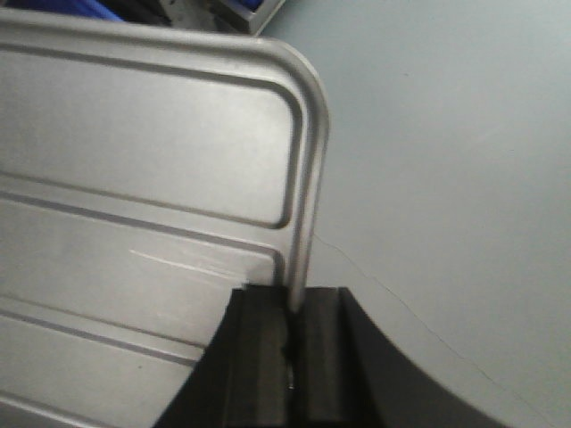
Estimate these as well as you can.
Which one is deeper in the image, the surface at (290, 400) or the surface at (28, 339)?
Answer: surface at (28, 339)
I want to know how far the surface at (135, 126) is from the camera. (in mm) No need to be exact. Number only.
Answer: 128
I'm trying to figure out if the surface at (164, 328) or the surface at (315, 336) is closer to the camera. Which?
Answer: surface at (315, 336)
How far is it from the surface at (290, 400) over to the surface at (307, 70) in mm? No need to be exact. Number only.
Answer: 79
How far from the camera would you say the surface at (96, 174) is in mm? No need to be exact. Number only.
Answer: 133
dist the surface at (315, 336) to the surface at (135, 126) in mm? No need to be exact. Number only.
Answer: 78
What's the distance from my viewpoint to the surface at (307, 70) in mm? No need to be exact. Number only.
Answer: 115
